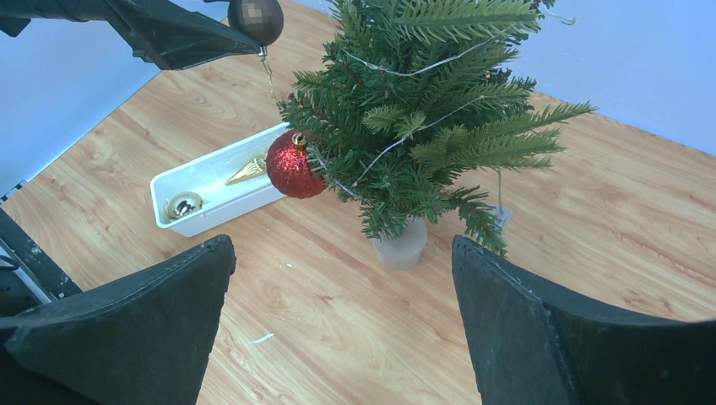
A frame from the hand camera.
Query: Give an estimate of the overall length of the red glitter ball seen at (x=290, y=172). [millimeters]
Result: Somewhere around 53 millimeters.
